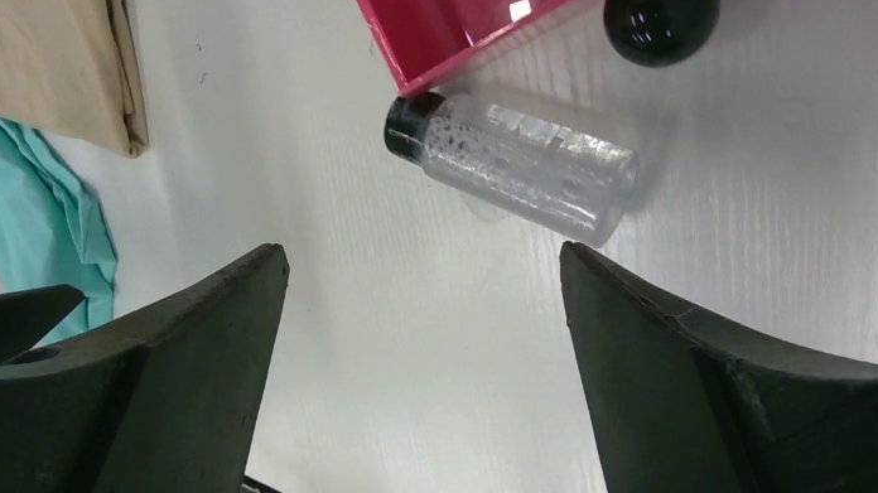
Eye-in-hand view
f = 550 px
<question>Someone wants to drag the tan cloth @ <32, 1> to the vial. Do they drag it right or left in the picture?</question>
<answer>right</answer>
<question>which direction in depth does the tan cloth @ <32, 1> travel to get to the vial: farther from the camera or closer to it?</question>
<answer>closer</answer>
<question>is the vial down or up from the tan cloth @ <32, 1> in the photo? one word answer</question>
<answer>down</answer>
